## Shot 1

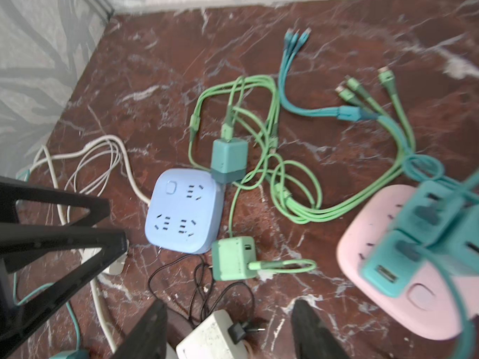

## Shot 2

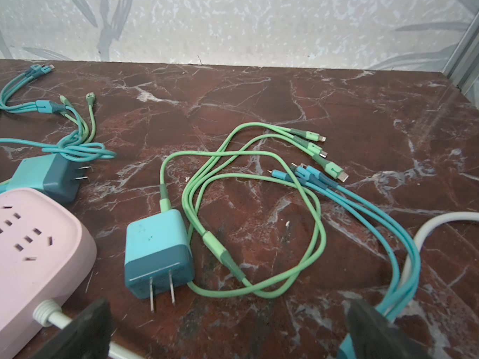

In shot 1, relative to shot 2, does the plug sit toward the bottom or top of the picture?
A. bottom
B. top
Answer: B
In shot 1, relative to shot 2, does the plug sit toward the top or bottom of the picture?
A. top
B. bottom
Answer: A
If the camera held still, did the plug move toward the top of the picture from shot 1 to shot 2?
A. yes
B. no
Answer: B
